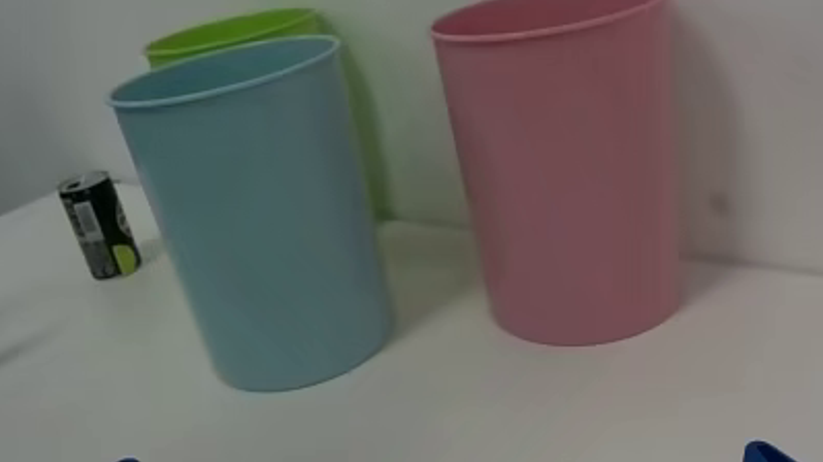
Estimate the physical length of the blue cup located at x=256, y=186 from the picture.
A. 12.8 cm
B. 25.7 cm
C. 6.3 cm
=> B
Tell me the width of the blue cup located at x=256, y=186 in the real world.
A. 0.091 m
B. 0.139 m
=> B
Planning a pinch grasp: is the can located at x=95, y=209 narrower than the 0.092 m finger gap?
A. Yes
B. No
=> A
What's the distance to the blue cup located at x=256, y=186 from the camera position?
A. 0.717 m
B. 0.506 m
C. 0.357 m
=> B
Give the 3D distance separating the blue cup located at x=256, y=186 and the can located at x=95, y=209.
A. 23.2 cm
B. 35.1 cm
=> B
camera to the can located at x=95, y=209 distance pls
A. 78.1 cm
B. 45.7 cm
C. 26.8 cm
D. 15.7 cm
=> A
